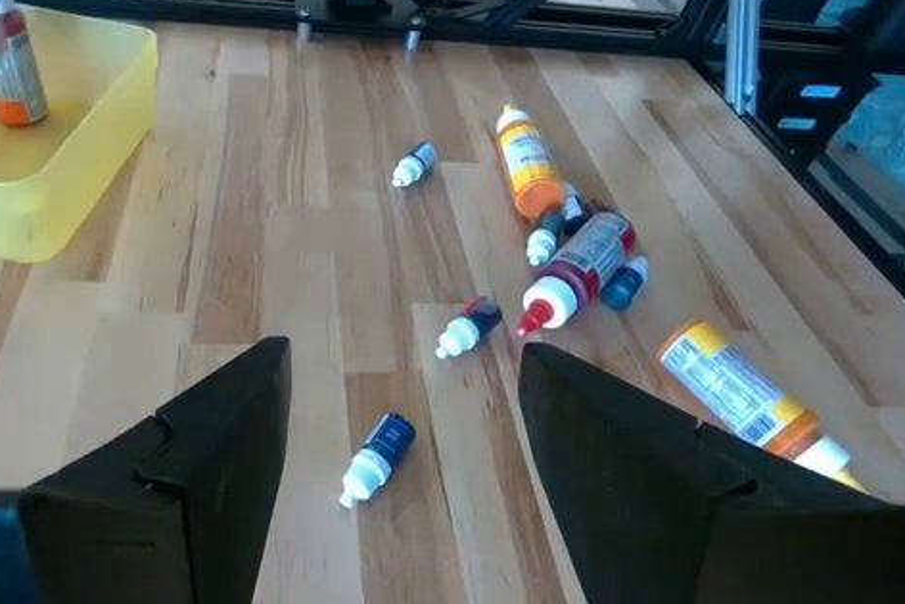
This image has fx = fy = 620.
According to the wrist camera, the red-orange bottle near (18,75) sits relative to the claw's center line at 32 millimeters up.
From where the picture was taken, the red-orange bottle near (18,75) is about 429 millimeters away.
The lateral move that lines the hand up with the red-orange bottle near (18,75) is 250 millimeters left.
